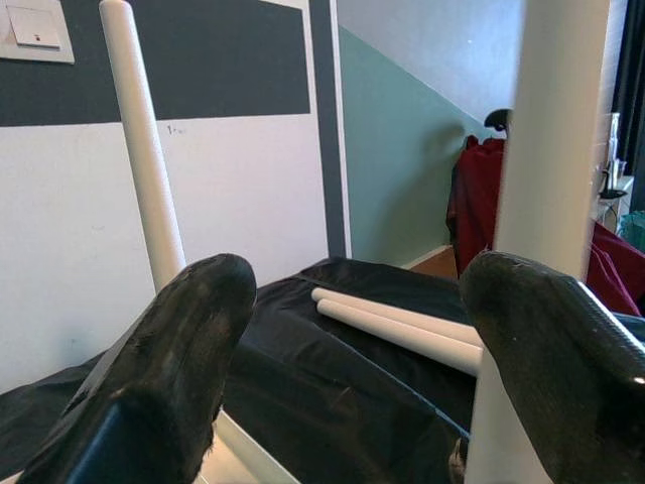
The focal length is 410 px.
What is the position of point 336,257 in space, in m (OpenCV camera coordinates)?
(0.021, 0.042, 1.046)

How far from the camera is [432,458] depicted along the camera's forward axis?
413 mm

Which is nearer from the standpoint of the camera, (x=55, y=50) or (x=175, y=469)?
(x=175, y=469)

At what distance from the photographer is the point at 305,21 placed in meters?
0.938

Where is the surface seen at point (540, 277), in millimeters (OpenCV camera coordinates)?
(40, 7, 77)

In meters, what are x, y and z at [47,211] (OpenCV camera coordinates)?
(-0.400, -0.043, 0.577)

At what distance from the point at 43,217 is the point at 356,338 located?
50.6 centimetres

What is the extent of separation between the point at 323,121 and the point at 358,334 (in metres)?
0.555

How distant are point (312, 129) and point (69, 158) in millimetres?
547

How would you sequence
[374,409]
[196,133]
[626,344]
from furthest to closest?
[196,133], [374,409], [626,344]

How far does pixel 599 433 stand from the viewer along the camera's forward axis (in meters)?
0.062

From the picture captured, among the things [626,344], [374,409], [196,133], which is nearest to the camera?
[626,344]

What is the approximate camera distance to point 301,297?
0.851 metres

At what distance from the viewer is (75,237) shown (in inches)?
23.93

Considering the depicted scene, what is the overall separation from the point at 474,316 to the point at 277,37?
0.923 metres

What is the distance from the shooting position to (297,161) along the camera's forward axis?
963mm

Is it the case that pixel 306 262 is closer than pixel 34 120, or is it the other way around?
pixel 34 120

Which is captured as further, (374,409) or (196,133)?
(196,133)

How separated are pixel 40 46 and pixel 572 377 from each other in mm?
704

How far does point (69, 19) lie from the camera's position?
1.859 feet

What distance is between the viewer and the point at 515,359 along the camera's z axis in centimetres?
8.2

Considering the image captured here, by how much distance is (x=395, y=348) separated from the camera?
0.632 m
